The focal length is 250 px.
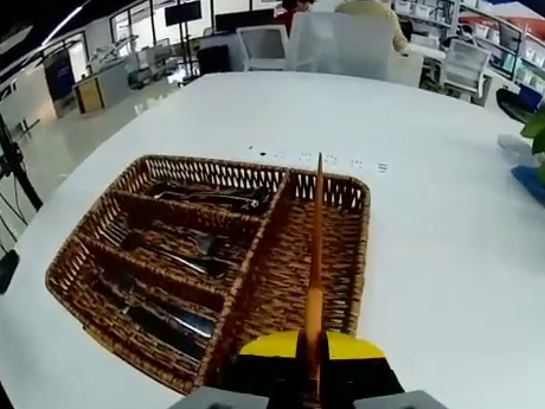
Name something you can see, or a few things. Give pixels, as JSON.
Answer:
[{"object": "slim orange-handled utensil", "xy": [316, 240]}, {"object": "wicker tray", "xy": [357, 240]}]

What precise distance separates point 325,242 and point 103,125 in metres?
4.082

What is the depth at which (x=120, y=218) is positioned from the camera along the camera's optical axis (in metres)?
0.329

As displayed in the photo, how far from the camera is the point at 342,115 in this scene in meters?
0.525

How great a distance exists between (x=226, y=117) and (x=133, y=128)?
291 millimetres

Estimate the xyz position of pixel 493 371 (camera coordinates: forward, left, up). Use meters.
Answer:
(0.131, -0.215, -0.168)

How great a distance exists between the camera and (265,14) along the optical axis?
3.584m

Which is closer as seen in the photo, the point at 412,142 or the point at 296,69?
the point at 412,142

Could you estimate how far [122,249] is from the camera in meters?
0.291

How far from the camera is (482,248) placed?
0.245 meters

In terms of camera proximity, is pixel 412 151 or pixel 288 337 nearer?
pixel 288 337

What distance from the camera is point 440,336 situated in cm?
18.2

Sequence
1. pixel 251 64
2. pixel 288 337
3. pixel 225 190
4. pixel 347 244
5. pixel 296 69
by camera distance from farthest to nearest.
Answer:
1. pixel 251 64
2. pixel 296 69
3. pixel 225 190
4. pixel 347 244
5. pixel 288 337

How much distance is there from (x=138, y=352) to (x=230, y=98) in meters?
0.638

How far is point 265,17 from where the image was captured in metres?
3.606

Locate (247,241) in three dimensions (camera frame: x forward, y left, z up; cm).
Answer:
(27.4, 2.9, -4.0)

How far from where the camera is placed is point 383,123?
49.2 centimetres

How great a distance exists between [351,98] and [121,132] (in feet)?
2.118
